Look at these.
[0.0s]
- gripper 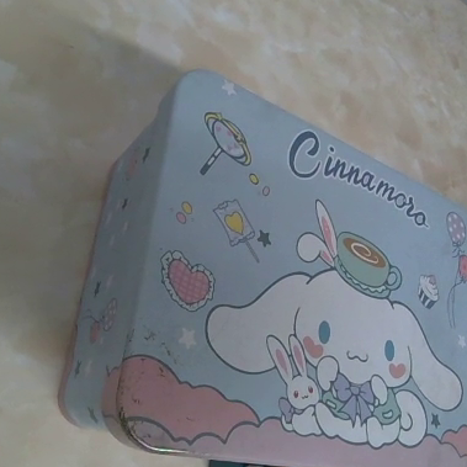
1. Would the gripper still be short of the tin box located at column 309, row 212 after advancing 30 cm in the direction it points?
No.
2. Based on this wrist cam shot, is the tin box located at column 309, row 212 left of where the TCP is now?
No.
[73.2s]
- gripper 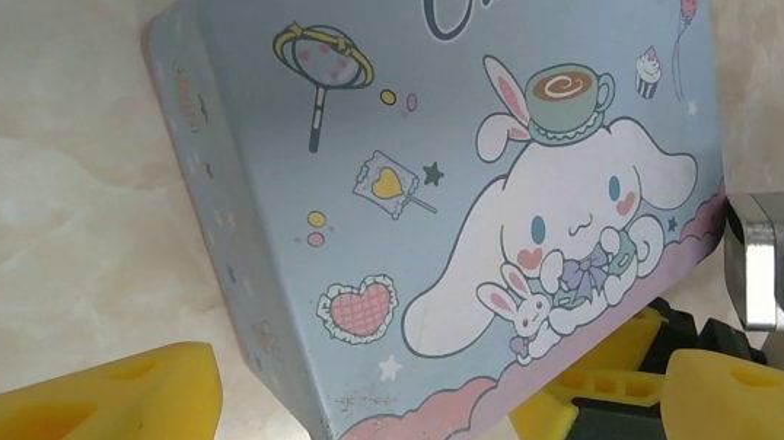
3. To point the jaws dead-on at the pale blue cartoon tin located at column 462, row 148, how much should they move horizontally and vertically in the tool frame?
0.5 cm to the right and 1.4 cm up.
